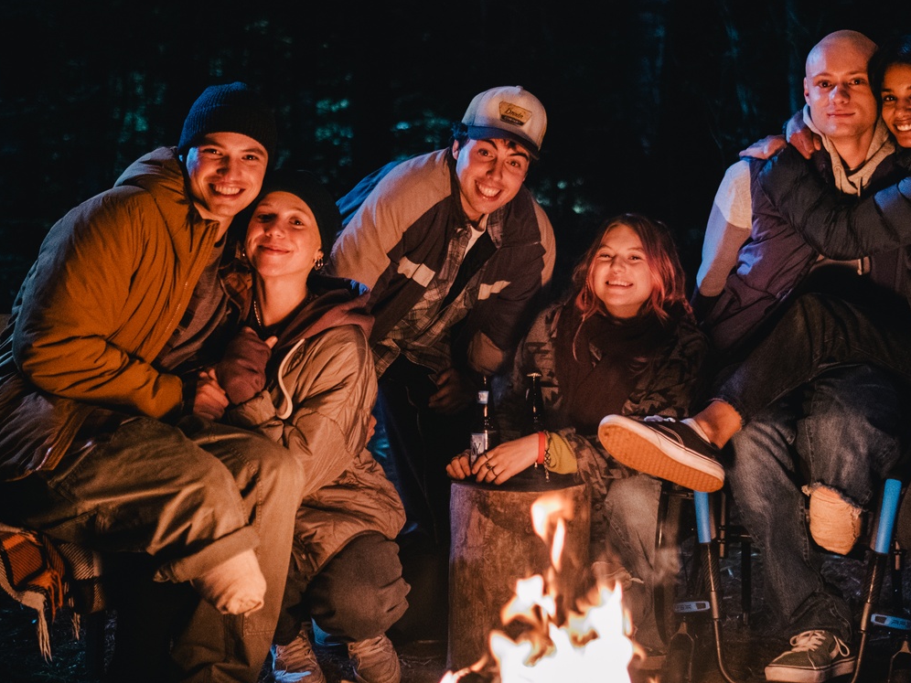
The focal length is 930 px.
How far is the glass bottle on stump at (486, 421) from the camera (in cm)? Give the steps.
Edge pixels: (481, 389), (474, 463)
Actual size ≈ 34.3 cm
Apparent size = √((481 - 474)² + (463 - 389)²) = 74 px
Depth = focal length × actual size / apparent size = 930 × 34.3 / 74 = 431.1 cm
